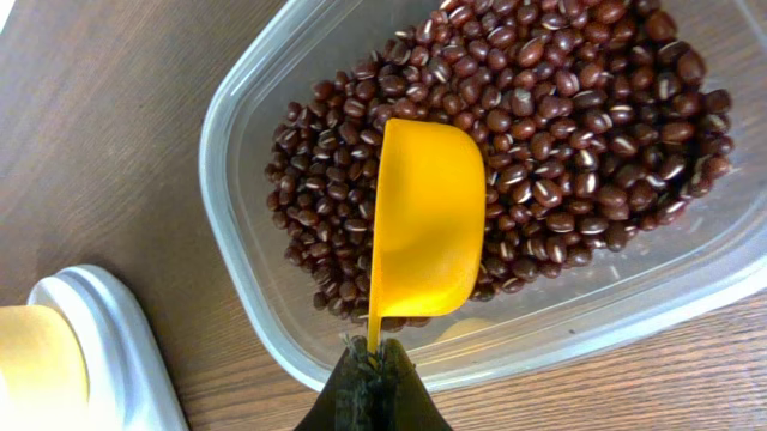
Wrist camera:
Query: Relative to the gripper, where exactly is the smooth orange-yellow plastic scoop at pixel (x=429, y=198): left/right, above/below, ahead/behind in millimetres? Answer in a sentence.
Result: Go 13 millimetres to the right, 34 millimetres up and 21 millimetres forward.
